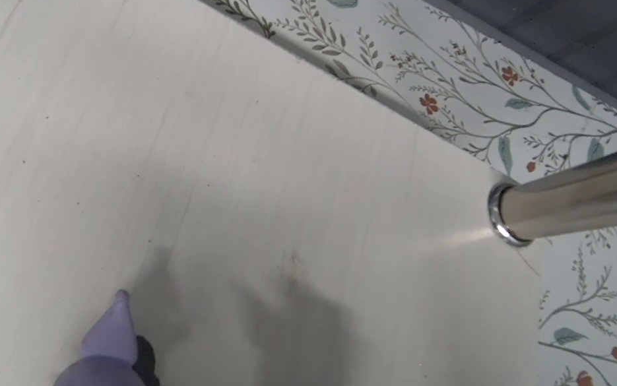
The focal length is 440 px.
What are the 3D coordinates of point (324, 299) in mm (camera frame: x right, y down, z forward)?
(4, 40, 189)

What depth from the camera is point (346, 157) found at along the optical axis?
0.697 feet

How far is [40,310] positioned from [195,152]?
80 mm

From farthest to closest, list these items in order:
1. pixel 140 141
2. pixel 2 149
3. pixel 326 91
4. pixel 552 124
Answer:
pixel 552 124 > pixel 326 91 > pixel 140 141 > pixel 2 149

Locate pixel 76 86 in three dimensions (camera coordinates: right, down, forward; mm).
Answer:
(-87, -38, 151)

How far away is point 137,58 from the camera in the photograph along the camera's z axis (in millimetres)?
168

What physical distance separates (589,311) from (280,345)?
0.947 ft

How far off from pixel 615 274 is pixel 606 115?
0.426ft

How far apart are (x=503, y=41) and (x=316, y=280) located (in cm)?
30.7

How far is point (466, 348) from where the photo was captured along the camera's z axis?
0.223m

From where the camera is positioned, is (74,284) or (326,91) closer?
(74,284)

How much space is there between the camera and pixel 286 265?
0.601 feet

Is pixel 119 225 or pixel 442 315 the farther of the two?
pixel 442 315

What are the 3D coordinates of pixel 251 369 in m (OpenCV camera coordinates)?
(-0.022, 0.061, 0.165)

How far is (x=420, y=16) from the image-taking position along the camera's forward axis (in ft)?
1.214

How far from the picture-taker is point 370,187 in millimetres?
216

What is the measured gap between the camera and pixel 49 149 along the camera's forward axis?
5.54 inches

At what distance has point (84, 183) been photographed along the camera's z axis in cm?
14.5

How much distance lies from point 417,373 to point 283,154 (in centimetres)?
10.1

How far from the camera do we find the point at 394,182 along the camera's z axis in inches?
8.82

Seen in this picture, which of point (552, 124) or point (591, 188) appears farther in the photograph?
point (552, 124)

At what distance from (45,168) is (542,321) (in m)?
0.333

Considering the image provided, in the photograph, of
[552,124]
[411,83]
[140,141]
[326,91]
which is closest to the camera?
[140,141]
